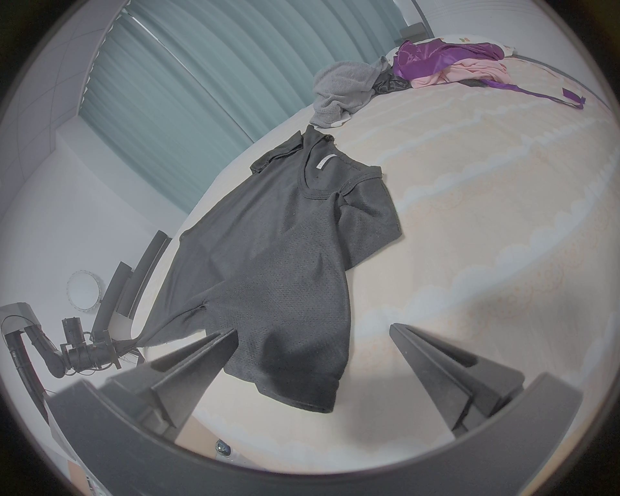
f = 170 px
[INFO] range to the point at (216,111): 1.147 meters
[INFO] distance the point at (279,170) to the point at (216,111): 1.595 meters
[INFO] depth excess of the point at (347,295) over the point at (445,285): 0.028 meters
[INFO] the point at (429,221) depth: 0.098 meters
[INFO] the point at (262,191) observed depth: 0.291 meters
[INFO] the point at (279,170) depth from viewpoint: 0.309 meters
